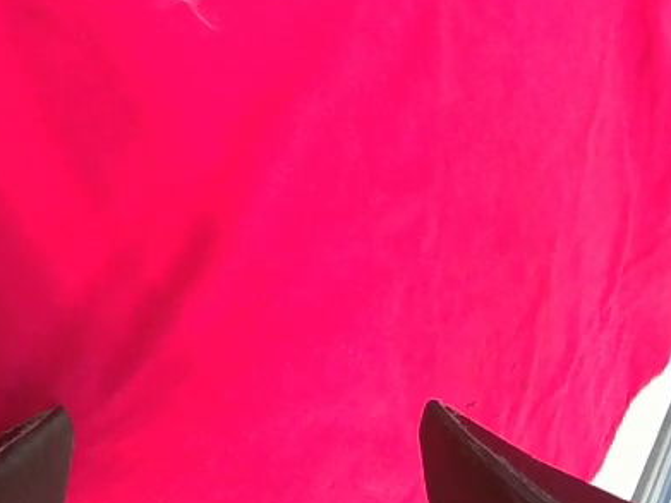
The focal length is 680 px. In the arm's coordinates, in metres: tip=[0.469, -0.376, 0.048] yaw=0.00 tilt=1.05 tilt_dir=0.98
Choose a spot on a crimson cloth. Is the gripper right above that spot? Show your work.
Crimson cloth: at (241, 193)
Where the gripper would land: (159, 405)
Gap right in the image ~ 0.025 m
Gap up in the image ~ 0.055 m
Image right, in the arm's axes = (cos(yaw), sin(yaw)) = (cos(0.00), sin(0.00)) = (1.000, 0.000)
Image up, in the arm's axes = (-sin(yaw), cos(yaw)) = (0.000, 1.000)
Move = gap right * image right + gap up * image up = 0.025 * (1.000, 0.000) + 0.055 * (0.000, 1.000) = (0.025, 0.055) m
New position = tip + move = (0.469, -0.376) + (0.025, 0.055) = (0.494, -0.321) m
Length of the move = sqrt(0.025**2 + 0.055**2) = 0.060 m
Lined up (within 0.02 m)? 0.060 >= 0.02, so no
